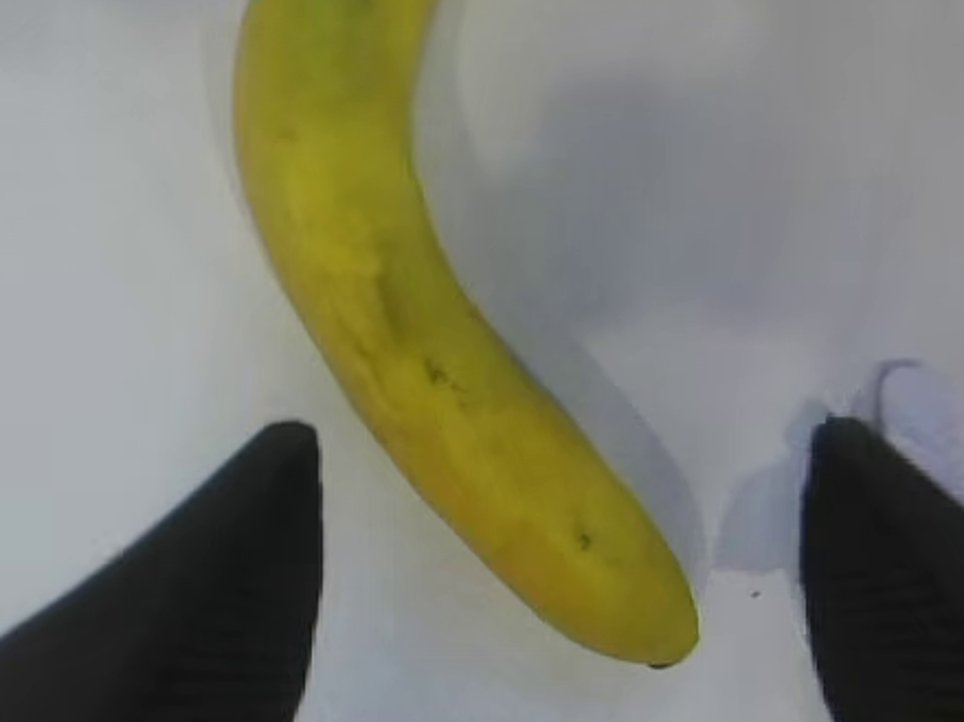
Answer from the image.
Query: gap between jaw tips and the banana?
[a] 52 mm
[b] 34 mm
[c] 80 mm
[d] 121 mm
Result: [d] 121 mm
